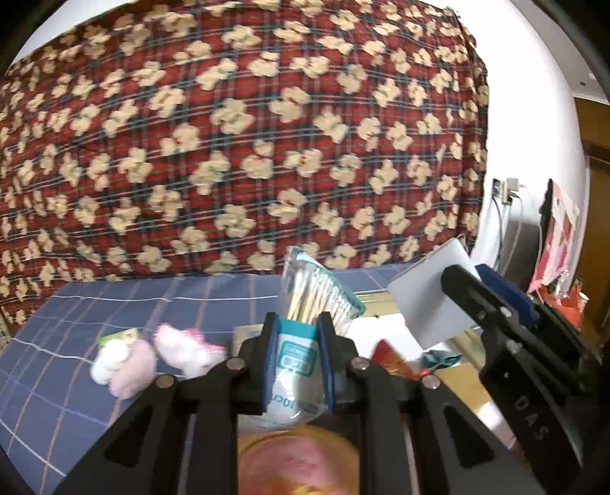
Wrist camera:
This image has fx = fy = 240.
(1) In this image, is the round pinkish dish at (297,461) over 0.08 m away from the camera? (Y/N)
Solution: Y
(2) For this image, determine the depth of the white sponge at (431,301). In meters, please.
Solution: 0.125 m
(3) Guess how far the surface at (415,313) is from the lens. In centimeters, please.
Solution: 13.3 cm
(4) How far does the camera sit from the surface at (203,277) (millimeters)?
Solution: 475 mm
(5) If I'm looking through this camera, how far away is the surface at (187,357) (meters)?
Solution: 0.232 m
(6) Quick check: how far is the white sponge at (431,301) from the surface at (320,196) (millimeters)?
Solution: 388 mm
